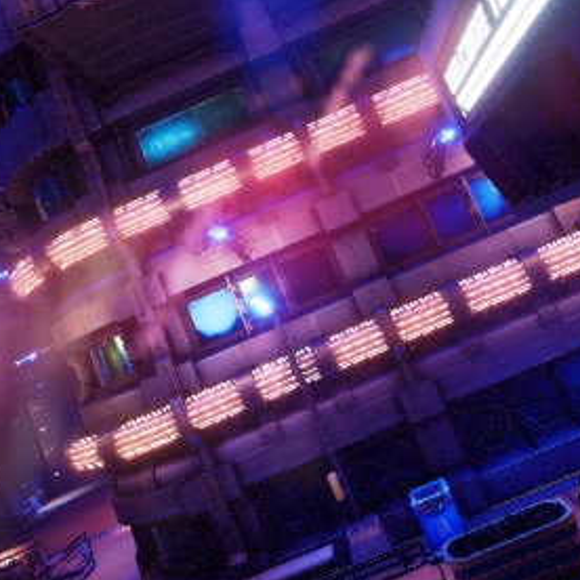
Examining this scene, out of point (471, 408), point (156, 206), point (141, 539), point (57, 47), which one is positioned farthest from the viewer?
point (141, 539)

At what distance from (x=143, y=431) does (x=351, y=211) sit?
272 inches

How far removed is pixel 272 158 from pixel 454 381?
21.6 feet

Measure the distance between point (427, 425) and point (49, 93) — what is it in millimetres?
12291

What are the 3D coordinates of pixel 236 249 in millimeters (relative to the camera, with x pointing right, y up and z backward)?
(-1228, 1025, -15188)

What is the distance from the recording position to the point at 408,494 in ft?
49.4

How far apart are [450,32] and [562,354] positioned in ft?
41.4

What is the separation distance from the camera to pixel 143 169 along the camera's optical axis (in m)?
17.0

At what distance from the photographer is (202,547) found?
17.0 meters

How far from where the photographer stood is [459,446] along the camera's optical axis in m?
16.4

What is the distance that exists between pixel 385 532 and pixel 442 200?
24.7 feet

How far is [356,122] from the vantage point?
1520cm

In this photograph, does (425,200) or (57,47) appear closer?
(57,47)

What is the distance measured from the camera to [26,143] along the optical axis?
16.9m

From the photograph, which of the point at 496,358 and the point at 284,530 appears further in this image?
the point at 284,530

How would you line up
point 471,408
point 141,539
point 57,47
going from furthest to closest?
point 141,539
point 471,408
point 57,47

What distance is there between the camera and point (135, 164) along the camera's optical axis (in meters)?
17.0

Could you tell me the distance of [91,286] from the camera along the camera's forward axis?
16891 millimetres

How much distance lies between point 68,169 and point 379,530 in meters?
11.2

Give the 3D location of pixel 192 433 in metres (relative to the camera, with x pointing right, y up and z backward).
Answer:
(-2.20, -3.04, -15.61)

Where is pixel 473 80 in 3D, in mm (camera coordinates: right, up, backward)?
(1322, 1526, -4701)

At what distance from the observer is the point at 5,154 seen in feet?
57.7

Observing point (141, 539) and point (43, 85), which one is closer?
point (43, 85)
